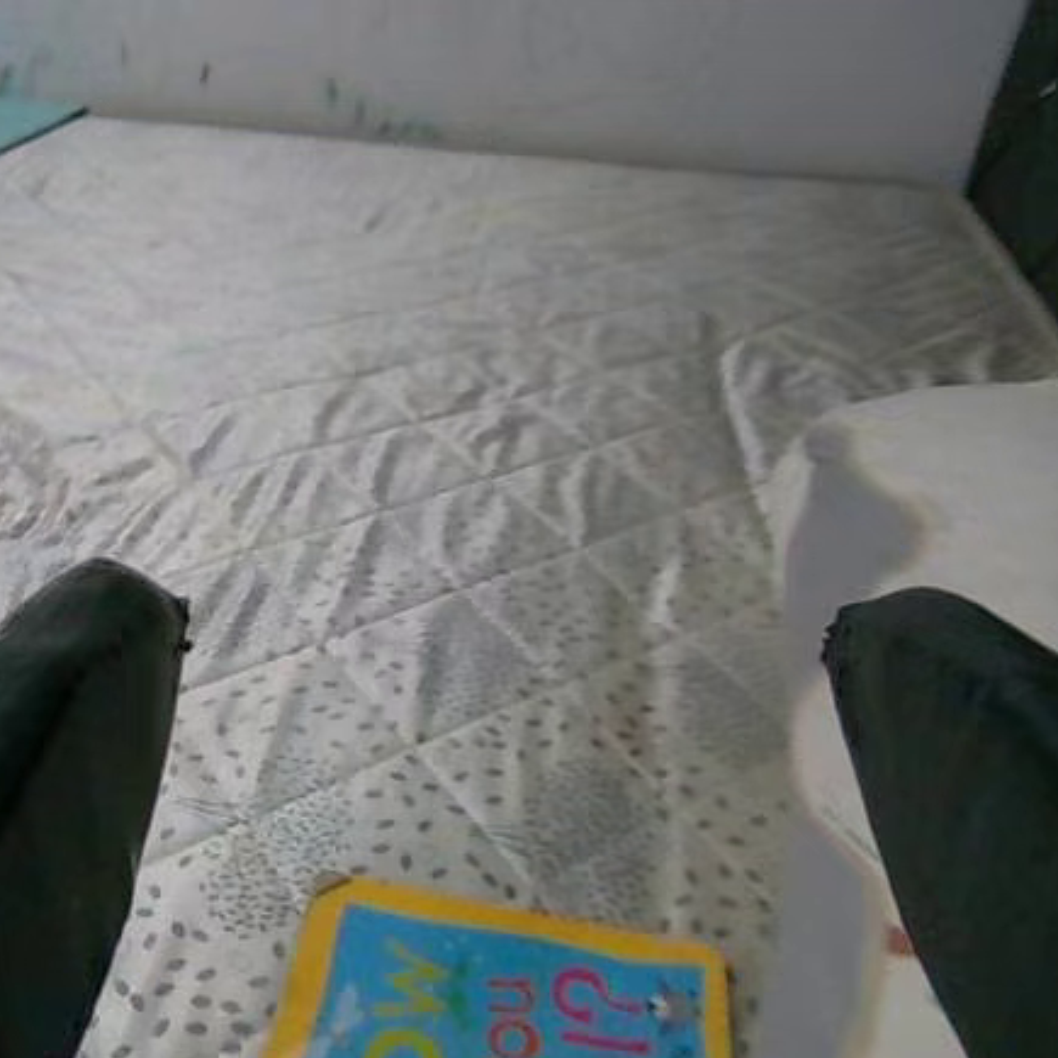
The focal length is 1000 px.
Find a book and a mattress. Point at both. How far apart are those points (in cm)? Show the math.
Book: at (451, 1032), depth: about 40.8 cm
Mattress: at (441, 419), depth: about 79.4 cm
Offset across the image: about 31.2 cm
Depth offset = 79.4 - 40.8 = 38.6 cm
Straight-line distance = sqrt(offset across the image^2 + depth offset^2) = sqrt(31.2^2 + 38.6^2) = 49.6 cm
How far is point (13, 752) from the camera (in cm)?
6.5
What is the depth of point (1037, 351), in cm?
92.2
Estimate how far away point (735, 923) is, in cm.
46.4
